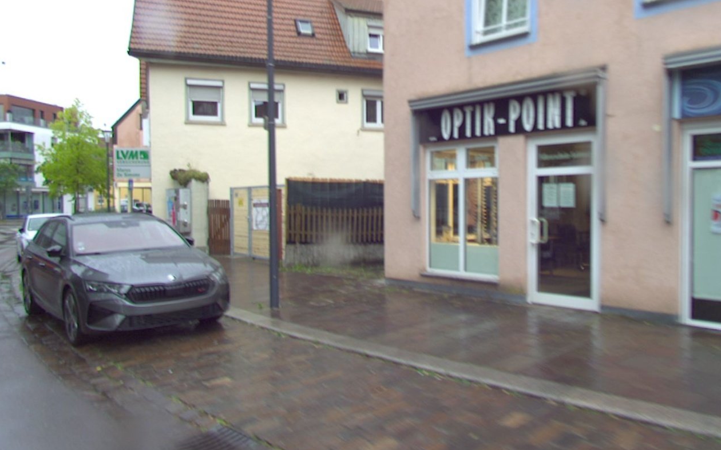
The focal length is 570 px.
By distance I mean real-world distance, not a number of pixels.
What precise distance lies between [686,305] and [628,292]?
64cm

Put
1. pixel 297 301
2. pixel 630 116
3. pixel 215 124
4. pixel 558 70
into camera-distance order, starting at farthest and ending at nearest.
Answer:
pixel 215 124
pixel 297 301
pixel 558 70
pixel 630 116

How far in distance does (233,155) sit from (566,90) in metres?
12.4

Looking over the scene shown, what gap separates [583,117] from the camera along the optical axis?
7.15 meters

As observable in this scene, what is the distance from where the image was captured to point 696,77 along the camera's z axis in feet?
19.9

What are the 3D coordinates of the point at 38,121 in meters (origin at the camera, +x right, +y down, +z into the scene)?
(-35.32, -11.13, 64.66)

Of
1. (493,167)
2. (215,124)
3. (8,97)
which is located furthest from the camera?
(8,97)

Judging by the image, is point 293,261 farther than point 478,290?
Yes

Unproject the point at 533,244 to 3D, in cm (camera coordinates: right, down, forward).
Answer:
(240, 26, 780)

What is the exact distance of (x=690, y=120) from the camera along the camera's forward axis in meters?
6.29

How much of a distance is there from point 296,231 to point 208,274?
6.23m

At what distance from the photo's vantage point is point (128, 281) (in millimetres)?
6576

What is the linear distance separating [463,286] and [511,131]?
237 cm

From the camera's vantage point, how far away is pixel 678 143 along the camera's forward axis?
20.4ft

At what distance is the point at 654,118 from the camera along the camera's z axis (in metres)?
6.43

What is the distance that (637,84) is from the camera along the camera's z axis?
656 centimetres

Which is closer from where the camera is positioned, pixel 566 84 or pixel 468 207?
pixel 566 84

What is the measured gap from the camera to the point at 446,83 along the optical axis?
8.74 meters

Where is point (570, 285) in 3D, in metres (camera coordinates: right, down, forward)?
(2.87, 0.80, 7.65)

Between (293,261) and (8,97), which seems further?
(8,97)

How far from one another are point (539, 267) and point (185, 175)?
1183cm

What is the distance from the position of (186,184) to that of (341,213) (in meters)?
5.83

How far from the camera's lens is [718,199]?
6.15 metres
